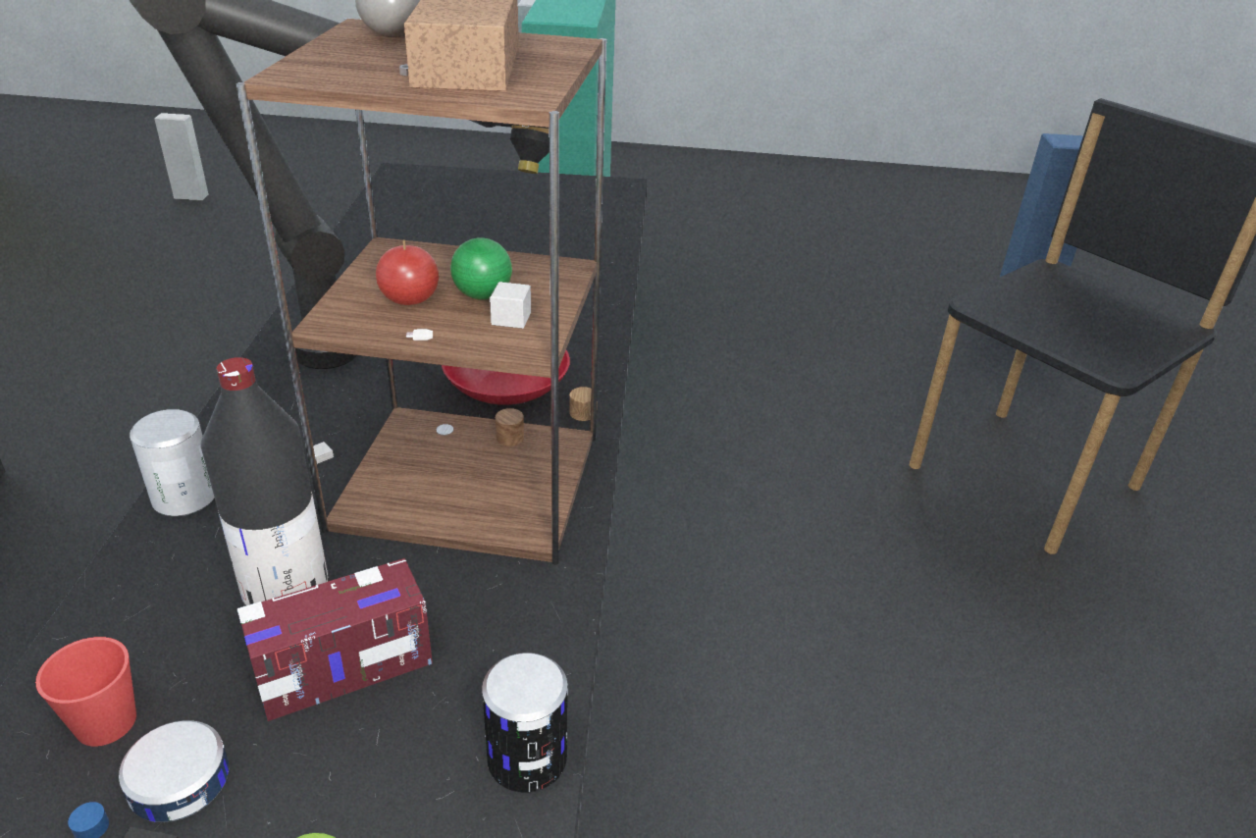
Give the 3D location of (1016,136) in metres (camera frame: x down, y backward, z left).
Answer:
(-1.183, -4.047, -1.627)

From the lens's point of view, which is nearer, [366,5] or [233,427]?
[233,427]

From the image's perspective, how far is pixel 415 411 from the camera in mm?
1326

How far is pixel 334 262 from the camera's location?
1.348 m

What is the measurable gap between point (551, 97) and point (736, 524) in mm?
1502

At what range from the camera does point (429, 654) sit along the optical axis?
980mm

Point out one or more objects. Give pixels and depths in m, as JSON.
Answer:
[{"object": "ball", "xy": [480, 268], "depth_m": 1.022}, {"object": "cylinder", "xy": [509, 427], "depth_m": 1.253}]

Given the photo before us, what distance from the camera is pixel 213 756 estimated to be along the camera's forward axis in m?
0.853

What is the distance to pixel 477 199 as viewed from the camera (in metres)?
1.955

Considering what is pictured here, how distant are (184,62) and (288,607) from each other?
670mm

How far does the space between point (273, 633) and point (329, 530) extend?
25.6 centimetres

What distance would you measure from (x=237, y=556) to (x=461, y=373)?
0.520 meters

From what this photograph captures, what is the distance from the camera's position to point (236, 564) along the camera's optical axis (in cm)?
95.5

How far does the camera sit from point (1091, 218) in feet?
7.362

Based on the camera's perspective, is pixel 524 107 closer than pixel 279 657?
Yes

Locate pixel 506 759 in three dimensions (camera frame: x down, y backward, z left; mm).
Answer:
(299, -847, 106)

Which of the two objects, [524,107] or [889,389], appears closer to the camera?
[524,107]

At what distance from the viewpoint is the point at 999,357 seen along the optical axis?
2.873 meters
